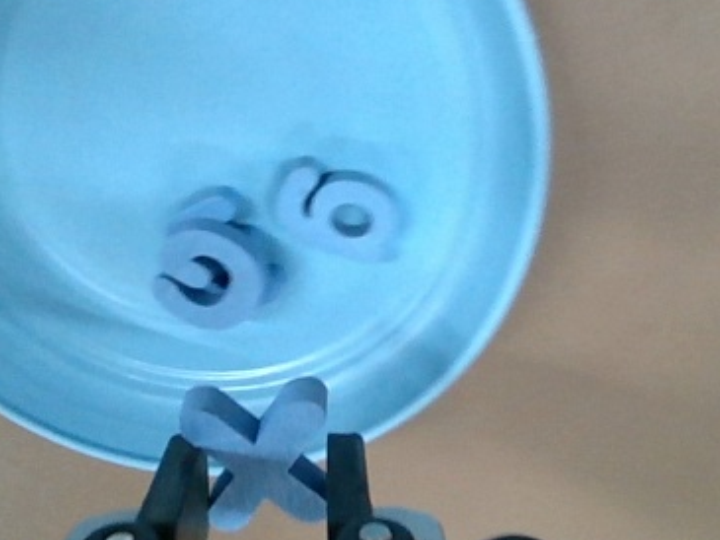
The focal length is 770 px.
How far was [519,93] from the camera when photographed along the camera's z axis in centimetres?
18.0

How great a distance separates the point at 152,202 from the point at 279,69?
55mm

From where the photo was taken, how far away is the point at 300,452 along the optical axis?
0.148 meters

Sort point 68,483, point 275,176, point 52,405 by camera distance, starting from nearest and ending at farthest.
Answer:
point 275,176
point 52,405
point 68,483

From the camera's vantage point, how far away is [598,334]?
0.756 ft

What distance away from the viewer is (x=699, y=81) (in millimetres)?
196

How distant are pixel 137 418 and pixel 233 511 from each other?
0.298 ft

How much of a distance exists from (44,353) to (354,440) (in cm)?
12.9

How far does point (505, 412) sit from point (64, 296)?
142 mm

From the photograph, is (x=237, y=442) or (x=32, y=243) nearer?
(x=237, y=442)

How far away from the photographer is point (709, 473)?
248 millimetres

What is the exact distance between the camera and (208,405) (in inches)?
5.73

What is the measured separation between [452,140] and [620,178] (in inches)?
1.88

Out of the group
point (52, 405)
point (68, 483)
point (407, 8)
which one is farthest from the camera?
point (68, 483)

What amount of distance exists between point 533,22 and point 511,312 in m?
0.084

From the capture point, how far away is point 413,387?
215 mm

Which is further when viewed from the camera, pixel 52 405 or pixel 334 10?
pixel 52 405

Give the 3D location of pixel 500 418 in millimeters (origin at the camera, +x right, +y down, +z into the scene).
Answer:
(43, 46, 247)

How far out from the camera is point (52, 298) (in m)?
0.236

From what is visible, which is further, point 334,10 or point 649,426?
point 649,426

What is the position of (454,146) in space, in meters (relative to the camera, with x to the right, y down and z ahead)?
(0.025, -0.033, 0.201)

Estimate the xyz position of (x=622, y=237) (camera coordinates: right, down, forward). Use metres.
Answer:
(0.073, -0.009, 0.217)

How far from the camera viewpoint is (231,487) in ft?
0.505
